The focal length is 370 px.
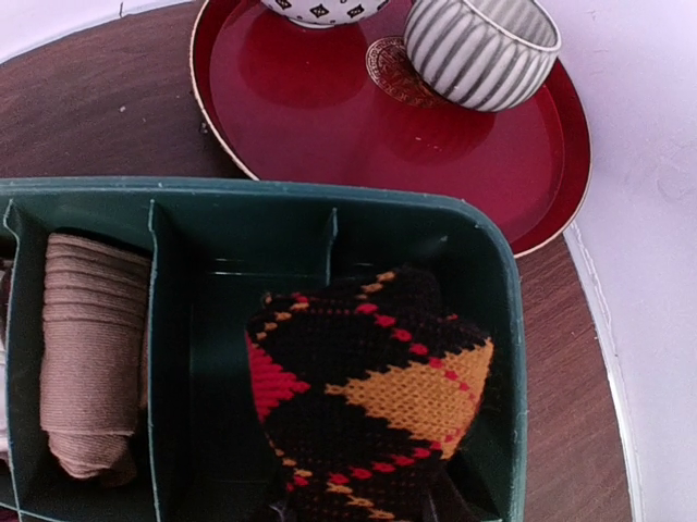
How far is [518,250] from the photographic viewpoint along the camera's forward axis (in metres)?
0.20

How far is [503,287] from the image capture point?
12.1 centimetres

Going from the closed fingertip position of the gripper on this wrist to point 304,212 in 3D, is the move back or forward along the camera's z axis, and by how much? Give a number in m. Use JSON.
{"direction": "forward", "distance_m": 0.026}

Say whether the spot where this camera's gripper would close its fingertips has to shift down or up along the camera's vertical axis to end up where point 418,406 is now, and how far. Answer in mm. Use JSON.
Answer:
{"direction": "up", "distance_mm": 29}

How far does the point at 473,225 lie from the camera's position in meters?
0.12

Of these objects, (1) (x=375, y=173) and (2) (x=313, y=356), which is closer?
(2) (x=313, y=356)

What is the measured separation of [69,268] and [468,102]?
9.11 inches

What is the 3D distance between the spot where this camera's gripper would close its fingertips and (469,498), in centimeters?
6.9

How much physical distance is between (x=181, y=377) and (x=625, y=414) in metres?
0.38

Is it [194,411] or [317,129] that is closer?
[194,411]

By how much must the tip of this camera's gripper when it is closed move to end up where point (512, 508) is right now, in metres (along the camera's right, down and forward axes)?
(0.054, 0.032, 0.008)

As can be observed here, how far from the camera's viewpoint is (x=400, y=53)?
9.55 inches

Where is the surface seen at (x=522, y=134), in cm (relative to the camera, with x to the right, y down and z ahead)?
(13.0, -9.5, 25.4)

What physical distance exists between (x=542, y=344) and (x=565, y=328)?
2.5cm

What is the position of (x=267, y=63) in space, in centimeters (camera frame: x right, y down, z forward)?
(-5.6, -12.7, 21.5)

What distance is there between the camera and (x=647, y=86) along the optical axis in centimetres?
19.7

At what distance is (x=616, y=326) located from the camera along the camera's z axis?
0.939ft

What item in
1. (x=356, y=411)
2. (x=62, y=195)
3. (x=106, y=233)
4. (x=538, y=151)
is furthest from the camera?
(x=538, y=151)

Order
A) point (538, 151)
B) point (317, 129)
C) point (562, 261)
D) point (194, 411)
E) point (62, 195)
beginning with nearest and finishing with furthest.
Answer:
point (62, 195) < point (194, 411) < point (317, 129) < point (562, 261) < point (538, 151)

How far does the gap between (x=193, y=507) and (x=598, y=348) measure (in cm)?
27.0

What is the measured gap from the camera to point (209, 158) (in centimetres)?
19.3

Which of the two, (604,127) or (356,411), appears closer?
(356,411)

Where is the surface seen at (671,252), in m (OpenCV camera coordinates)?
(0.253, -0.004, 0.219)

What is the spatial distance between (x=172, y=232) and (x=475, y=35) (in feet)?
0.59

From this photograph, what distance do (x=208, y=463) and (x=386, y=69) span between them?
262 millimetres

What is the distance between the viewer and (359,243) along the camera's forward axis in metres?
0.14

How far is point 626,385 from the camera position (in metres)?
0.28
